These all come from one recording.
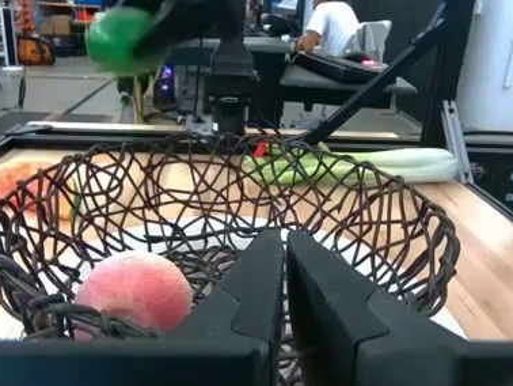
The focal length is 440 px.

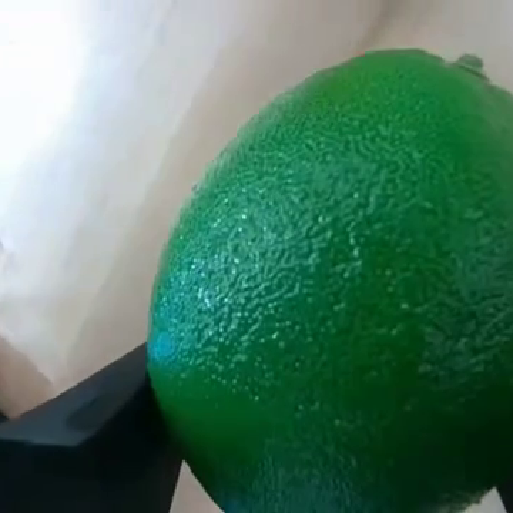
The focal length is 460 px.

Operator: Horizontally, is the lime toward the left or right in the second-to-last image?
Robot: left
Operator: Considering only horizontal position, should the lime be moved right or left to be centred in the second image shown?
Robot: left
